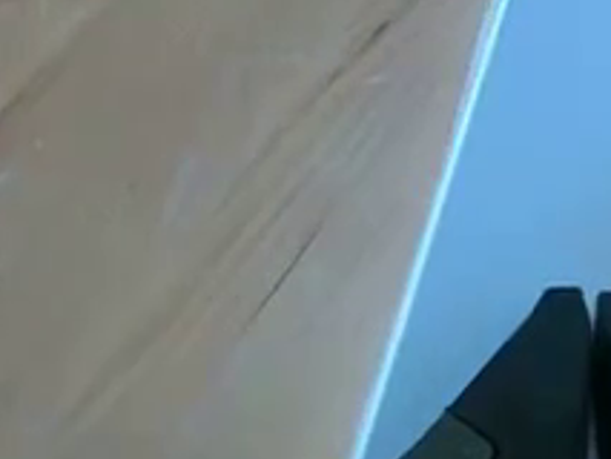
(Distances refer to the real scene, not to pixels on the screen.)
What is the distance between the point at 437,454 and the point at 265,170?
124 millimetres

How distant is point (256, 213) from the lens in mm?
182

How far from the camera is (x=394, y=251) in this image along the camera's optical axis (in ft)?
0.60

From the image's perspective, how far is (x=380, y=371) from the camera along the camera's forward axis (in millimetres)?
169

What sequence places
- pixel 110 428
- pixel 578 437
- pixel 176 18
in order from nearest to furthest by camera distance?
pixel 578 437
pixel 110 428
pixel 176 18

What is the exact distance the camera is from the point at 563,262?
0.357 ft

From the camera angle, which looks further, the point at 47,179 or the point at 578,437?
the point at 47,179

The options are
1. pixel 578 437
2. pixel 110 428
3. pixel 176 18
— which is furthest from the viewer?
pixel 176 18

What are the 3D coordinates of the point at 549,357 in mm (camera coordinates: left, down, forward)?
(-22, 12, 84)

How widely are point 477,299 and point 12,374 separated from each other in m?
0.09

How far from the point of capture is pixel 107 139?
186 mm

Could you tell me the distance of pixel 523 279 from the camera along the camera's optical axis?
109mm

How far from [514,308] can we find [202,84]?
0.11 m

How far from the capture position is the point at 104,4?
0.663 ft

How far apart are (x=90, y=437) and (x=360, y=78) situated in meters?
0.09

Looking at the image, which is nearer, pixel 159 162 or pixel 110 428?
pixel 110 428

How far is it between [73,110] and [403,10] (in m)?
0.08

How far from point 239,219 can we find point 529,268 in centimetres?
8.1

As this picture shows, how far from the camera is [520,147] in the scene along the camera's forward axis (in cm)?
11.5

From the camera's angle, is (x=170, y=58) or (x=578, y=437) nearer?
(x=578, y=437)

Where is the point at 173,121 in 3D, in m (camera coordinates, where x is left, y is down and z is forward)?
(0.025, -0.021, 0.190)

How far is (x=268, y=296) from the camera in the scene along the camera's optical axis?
17.4 cm

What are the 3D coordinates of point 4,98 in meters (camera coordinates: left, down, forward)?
(0.055, -0.025, 0.187)
